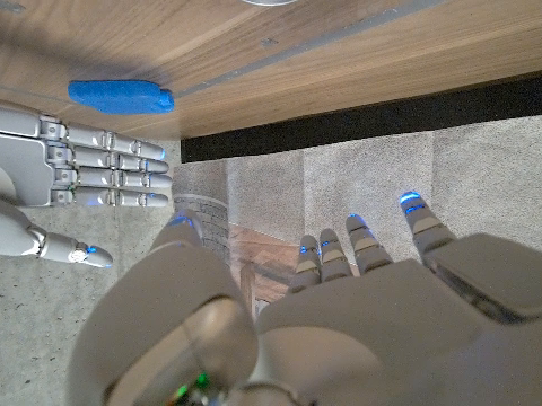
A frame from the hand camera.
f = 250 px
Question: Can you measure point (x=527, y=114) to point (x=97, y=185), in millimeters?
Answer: Roughly 558mm.

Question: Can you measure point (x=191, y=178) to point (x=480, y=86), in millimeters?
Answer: Roughly 648mm.

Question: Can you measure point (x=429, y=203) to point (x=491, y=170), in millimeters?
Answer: Roughly 84mm.

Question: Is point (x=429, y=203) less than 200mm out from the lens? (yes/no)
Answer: No

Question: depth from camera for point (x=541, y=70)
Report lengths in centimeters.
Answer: I'd say 33.8cm.

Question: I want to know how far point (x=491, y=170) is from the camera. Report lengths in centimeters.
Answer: The depth is 35.2cm.

